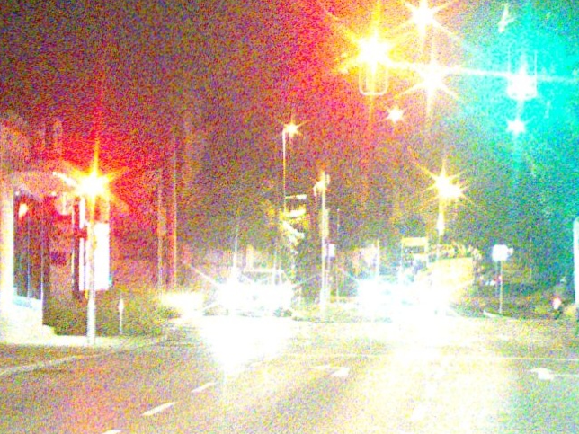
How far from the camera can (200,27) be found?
66073 mm

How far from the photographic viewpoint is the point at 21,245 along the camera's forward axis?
5694 cm

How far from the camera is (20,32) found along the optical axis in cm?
6669

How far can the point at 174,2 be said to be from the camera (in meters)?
65.2

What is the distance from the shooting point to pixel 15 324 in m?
56.0

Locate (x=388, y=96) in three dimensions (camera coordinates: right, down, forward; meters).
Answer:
(1.93, -2.31, 59.53)

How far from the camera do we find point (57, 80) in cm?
6617

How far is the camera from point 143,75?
66149mm

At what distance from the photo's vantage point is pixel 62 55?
217ft

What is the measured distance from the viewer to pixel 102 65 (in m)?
65.9
